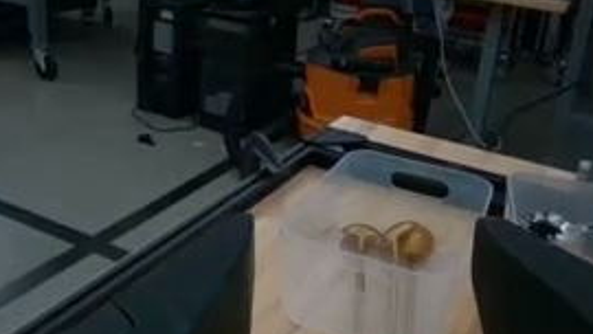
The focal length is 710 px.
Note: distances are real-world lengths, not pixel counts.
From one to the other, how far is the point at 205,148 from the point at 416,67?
36.94 inches

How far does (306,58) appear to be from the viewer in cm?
297.3

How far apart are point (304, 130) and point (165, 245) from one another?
2430 mm

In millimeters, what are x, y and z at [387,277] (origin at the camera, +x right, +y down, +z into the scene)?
(79, 95, 619)

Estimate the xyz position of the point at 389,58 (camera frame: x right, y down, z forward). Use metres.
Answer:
(0.371, -0.433, 2.796)

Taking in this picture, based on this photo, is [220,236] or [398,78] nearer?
[220,236]

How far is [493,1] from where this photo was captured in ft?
8.461

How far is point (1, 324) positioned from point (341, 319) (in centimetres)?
151.7

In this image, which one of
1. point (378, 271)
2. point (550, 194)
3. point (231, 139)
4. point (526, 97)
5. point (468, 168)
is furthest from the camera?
point (526, 97)

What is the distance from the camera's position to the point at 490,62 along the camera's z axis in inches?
118.58

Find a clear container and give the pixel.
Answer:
[378, 258]

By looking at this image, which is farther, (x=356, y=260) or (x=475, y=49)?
(x=475, y=49)

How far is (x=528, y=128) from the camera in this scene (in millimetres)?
3282

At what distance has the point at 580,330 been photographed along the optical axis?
0.074 meters

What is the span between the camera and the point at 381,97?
276.3 cm

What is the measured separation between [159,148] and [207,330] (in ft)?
9.553

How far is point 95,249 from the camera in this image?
219.4cm

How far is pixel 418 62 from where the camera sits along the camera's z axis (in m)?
2.962
